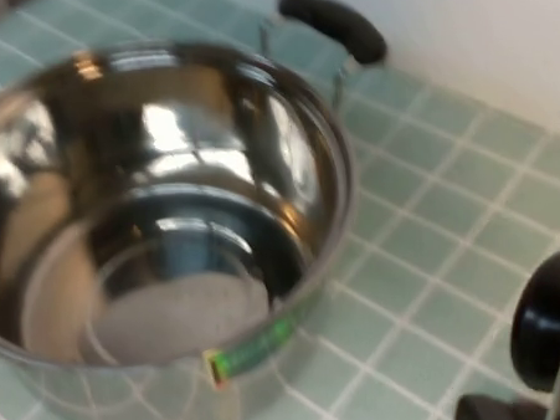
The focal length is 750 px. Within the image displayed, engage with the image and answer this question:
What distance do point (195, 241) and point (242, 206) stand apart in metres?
0.042

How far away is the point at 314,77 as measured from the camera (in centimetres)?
64.0

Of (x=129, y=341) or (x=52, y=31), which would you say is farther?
(x=52, y=31)

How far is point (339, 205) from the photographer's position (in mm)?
406

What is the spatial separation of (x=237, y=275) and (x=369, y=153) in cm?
15.4

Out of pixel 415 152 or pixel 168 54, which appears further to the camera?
pixel 415 152

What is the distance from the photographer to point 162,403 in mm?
375

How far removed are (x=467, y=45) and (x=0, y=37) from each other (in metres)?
0.406

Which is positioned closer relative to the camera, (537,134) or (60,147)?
(60,147)

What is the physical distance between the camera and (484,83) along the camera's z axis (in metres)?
0.643

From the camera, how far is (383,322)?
1.644 feet

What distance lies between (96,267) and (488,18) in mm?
357

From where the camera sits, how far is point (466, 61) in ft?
2.105

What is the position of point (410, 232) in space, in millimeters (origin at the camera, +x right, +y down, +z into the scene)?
(93, 17, 548)

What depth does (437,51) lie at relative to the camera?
2.142 ft

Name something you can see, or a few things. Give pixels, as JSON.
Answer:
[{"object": "knob", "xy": [549, 319]}]

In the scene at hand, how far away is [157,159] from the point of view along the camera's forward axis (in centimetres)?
53.5

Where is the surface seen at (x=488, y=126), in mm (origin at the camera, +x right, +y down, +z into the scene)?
(163, -65, 611)
